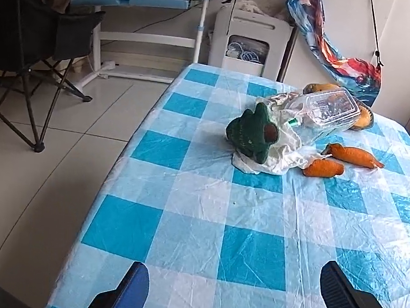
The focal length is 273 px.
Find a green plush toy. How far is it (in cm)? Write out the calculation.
Position in the image: (252, 130)
Edge pixels: (240, 152), (268, 107)
Size in the image = sqrt((268 - 240)^2 + (152 - 107)^2) = 53 px
Real size ≈ 6.0 cm
Distance from the camera = focal length * real size / size in the image = 273 * 6.0 / 53 = 30.9 cm
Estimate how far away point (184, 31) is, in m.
1.269
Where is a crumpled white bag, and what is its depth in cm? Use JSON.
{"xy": [283, 159], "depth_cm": 30.2}
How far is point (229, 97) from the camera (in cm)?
41.7
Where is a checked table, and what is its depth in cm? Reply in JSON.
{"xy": [190, 243], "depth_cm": 21.6}
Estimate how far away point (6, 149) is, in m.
0.795
